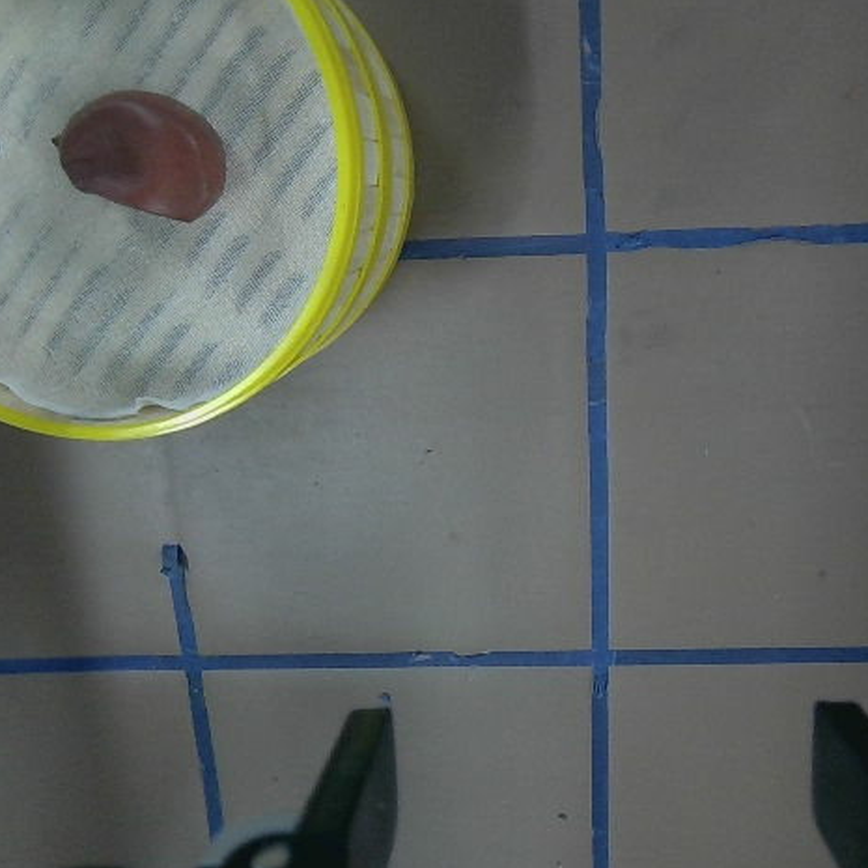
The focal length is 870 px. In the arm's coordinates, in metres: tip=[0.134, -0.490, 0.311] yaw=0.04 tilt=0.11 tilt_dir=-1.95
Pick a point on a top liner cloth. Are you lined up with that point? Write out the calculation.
Top liner cloth: at (98, 307)
Going straight down, the gripper lands at: (584, 413)
Gap right in the image ≈ -0.208 m
Gap up in the image ≈ 0.068 m
Image right, in the arm's axes = (cos(yaw), sin(yaw)) = (cos(0.04), sin(0.04)) = (0.999, 0.040)
Image up, in the arm's axes = (-sin(yaw), cos(yaw)) = (-0.040, 0.999)
Move = gap right × image right + gap up × image up = -0.208 × (0.999, 0.040) + 0.068 × (-0.040, 0.999) = (-0.211, 0.060) m
Goal = tip + move = (0.134, -0.490) + (-0.211, 0.060) = (-0.077, -0.430) m
Distance to move = √((-0.211)² + 0.060²) = 0.219 m
Lined up (within 0.02 m)? 0.219 ≥ 0.02, so no
